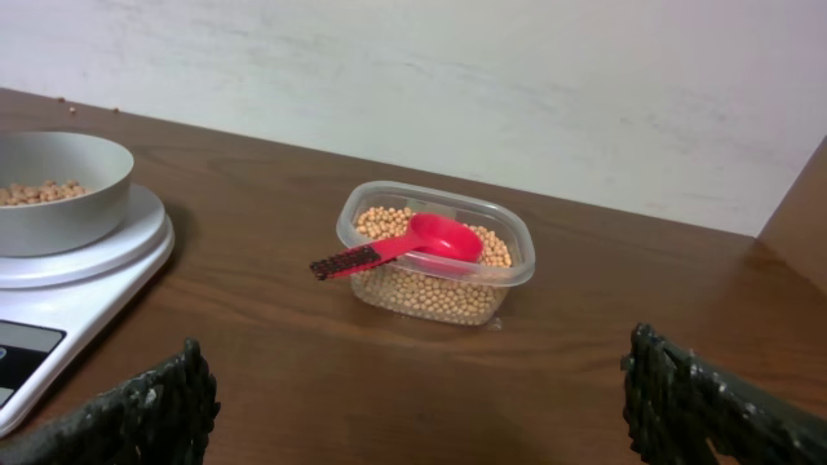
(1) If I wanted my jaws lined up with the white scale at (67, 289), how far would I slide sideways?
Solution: 22.7 centimeters to the left to line up with the white scale at (67, 289).
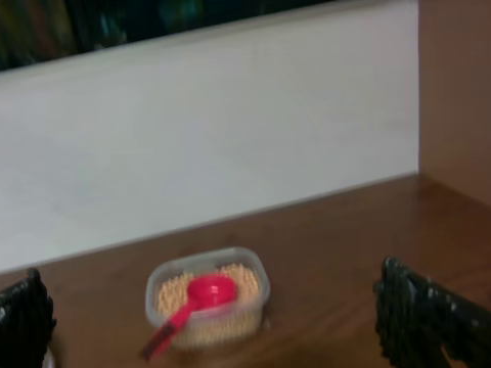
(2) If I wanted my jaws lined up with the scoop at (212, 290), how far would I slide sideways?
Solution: 0.7 centimeters to the right to line up with the scoop at (212, 290).
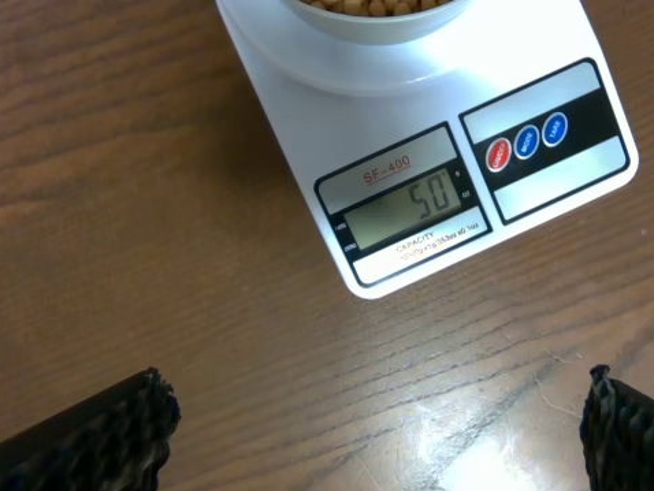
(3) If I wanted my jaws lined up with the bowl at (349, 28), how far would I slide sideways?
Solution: 1.1 centimeters to the left to line up with the bowl at (349, 28).
